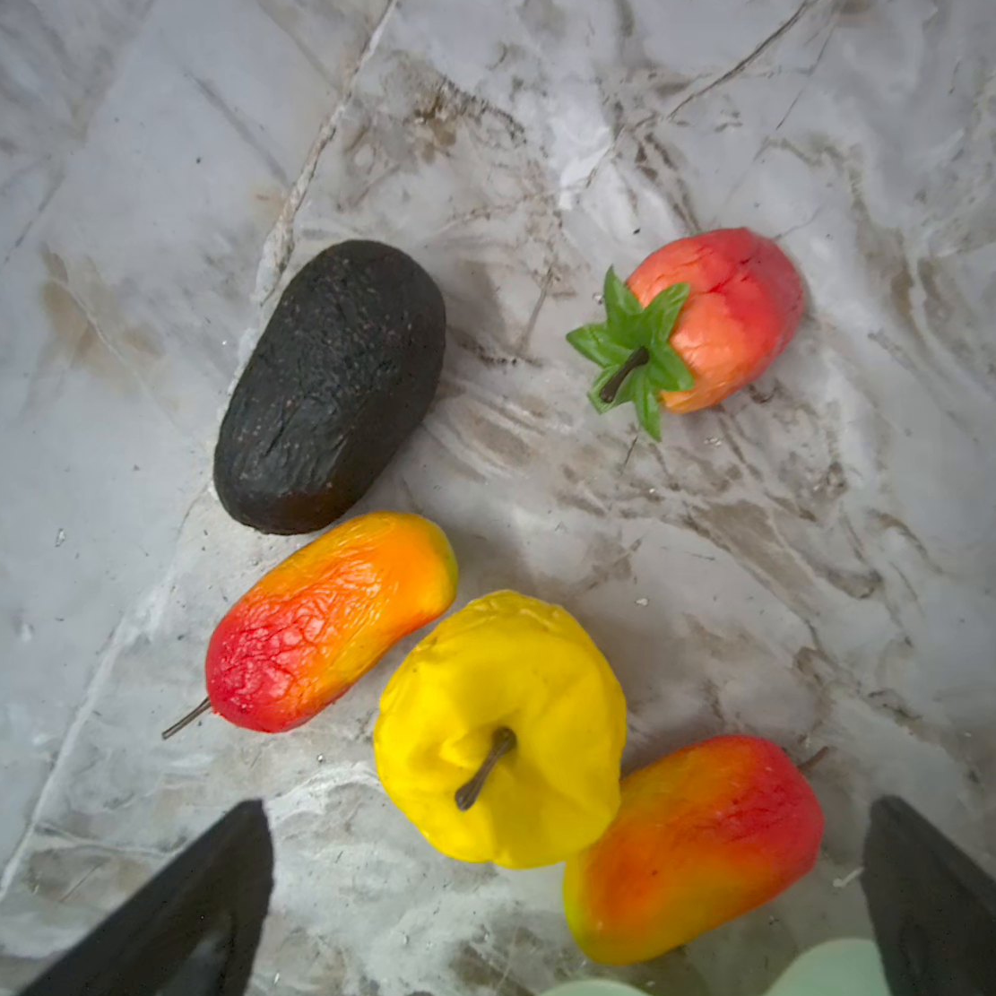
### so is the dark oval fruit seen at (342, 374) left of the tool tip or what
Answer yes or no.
Yes.

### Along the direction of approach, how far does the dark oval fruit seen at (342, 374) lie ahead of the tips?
4.1 inches.

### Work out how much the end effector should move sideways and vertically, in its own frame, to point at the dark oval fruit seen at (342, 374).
2.5 inches to the left, then 1.5 inches up.

